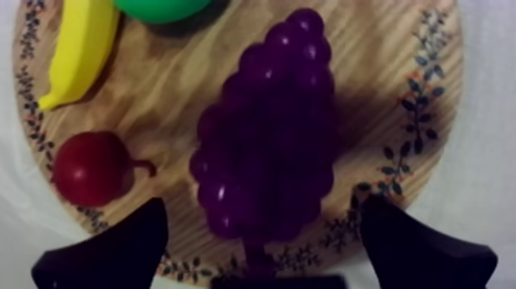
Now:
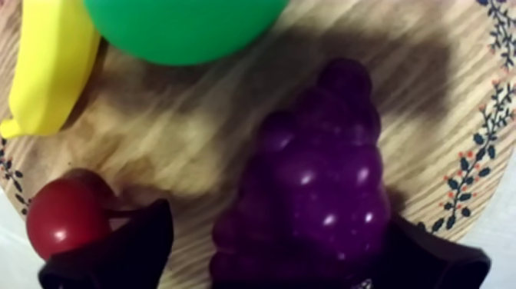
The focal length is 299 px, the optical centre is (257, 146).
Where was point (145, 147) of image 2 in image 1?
[150, 103]
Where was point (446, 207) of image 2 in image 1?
[409, 130]
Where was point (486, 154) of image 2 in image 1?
[434, 74]
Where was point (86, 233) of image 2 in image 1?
[99, 166]
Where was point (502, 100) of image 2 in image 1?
[435, 23]
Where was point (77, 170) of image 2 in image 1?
[99, 132]
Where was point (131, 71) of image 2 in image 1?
[139, 46]
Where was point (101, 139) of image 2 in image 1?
[118, 102]
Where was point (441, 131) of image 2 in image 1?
[382, 57]
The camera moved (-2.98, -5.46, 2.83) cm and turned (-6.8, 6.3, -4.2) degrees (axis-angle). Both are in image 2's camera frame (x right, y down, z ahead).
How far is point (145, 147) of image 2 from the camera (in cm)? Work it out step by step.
Same point in image 1: (150, 103)
Lens distortion: too large to triangulate
Estimated depth: about 14.0 cm
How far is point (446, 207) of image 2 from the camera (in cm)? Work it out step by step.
Same point in image 1: (409, 130)
Lens distortion: too large to triangulate
Estimated depth: about 13.1 cm
